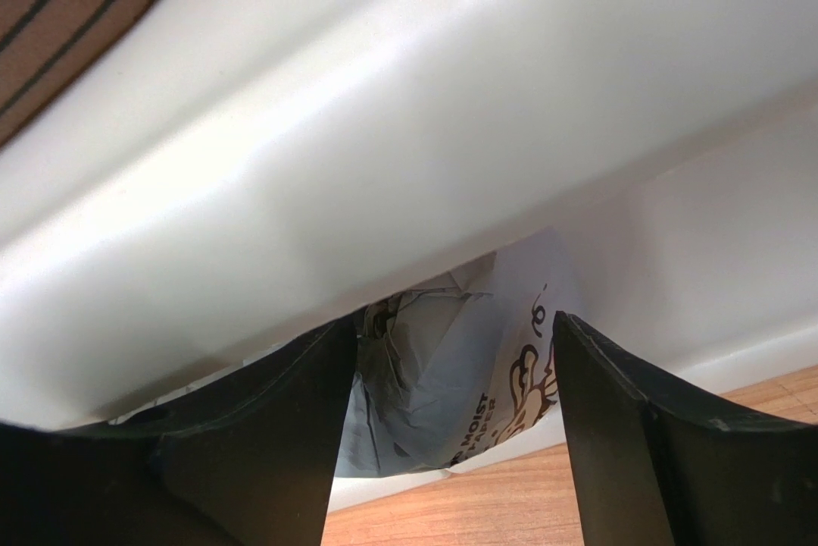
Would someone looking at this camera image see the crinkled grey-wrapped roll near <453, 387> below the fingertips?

yes

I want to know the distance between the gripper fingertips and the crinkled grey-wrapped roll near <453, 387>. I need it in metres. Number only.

0.021

